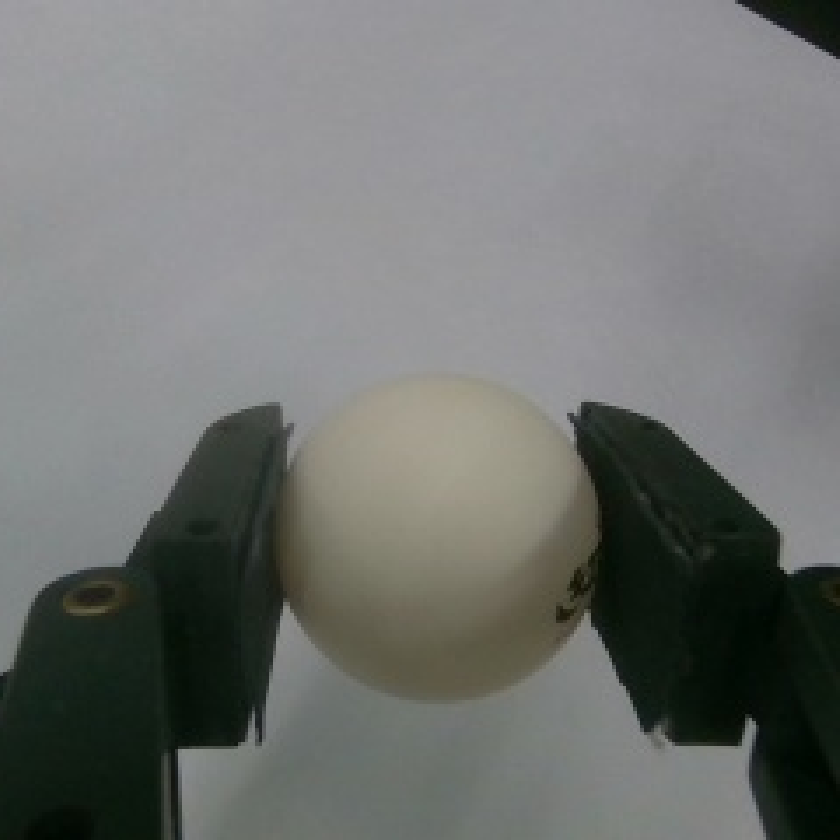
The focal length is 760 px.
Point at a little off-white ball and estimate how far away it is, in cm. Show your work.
Location: (435, 519)
Edges: (437, 379), (437, 698)
Span in pixels = 698 - 379 = 319 px
True span ≈ 3.2 cm
Distance from the camera = focal length × true span / span in pixels = 760 × 3.2 / 319 = 7.6 cm
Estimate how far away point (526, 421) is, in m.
0.080
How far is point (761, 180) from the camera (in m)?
0.287
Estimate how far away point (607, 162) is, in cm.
27.2
